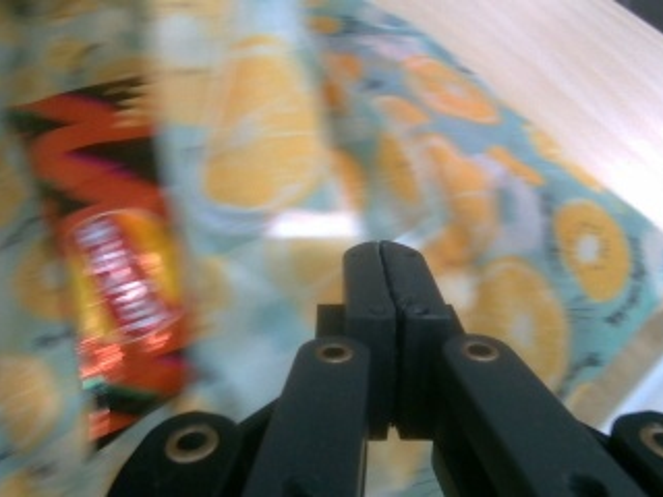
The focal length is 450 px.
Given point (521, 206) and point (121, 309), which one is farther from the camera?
point (521, 206)

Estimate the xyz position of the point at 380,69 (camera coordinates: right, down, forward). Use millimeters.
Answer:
(23, -84, 211)

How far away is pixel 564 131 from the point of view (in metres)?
0.275

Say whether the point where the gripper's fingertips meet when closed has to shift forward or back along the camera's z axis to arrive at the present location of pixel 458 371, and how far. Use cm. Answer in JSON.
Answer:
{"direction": "back", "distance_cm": 4.8}

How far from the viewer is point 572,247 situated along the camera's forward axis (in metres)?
0.199

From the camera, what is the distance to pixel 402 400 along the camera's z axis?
0.078m

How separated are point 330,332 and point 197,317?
0.091 meters

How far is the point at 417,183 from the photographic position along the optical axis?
7.14 inches

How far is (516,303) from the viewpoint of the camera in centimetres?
18.0

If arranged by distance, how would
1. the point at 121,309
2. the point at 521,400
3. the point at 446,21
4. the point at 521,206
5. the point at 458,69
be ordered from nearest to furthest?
the point at 521,400 < the point at 121,309 < the point at 521,206 < the point at 458,69 < the point at 446,21

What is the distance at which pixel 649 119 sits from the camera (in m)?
0.286

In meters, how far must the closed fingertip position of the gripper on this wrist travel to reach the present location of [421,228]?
0.073

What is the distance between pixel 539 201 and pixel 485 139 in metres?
0.036

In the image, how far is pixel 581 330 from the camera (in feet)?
0.620

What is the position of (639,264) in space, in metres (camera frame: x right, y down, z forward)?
(0.147, 0.007, 0.213)

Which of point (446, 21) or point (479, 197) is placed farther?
point (446, 21)

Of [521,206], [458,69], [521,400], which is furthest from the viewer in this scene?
[458,69]

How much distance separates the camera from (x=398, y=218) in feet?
0.593

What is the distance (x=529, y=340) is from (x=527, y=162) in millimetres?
79

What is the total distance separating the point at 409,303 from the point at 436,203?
106mm

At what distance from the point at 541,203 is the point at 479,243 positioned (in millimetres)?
38

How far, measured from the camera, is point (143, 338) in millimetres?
158

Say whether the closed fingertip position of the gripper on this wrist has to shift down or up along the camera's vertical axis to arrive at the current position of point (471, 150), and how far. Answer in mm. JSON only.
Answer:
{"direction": "up", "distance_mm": 48}

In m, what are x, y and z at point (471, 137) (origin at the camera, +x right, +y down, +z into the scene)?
(0.061, -0.048, 0.194)

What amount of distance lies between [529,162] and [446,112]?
0.144 ft

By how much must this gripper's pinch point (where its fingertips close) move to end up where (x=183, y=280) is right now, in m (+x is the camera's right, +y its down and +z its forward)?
(-0.064, 0.005, 0.052)
